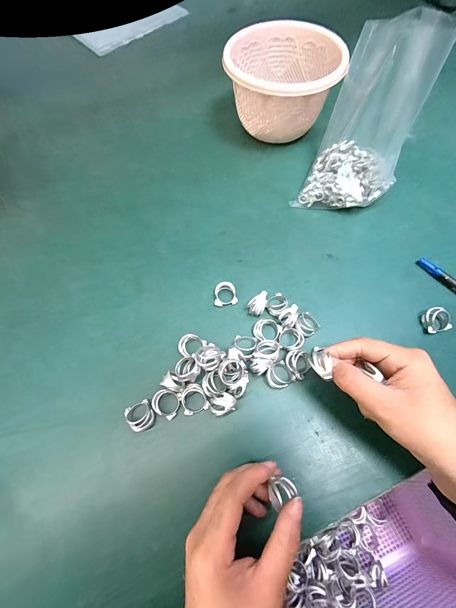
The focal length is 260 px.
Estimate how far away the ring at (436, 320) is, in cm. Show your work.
Opposite edges: (420, 323), (450, 316)
True size ≈ 3.0 cm
Size in pixels = √((450 − 420)² + (323 − 316)²) = 31 px
Distance = focal length × true size / size in pixels = 260 × 3.0 / 31 = 25.2 cm
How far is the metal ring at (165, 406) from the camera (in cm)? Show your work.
Opposite edges: (168, 389), (168, 420)
True size ≈ 2.8 cm
Size in pixels = 420 − 389 = 31 px
Distance = focal length × true size / size in pixels = 260 × 2.8 / 31 = 23.5 cm
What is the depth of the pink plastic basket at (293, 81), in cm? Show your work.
Opposite edges: (221, 61), (349, 61)
True size ≈ 17.3 cm
Size in pixels = 349 − 221 = 128 px
Distance = focal length × true size / size in pixels = 260 × 17.3 / 128 = 35.1 cm
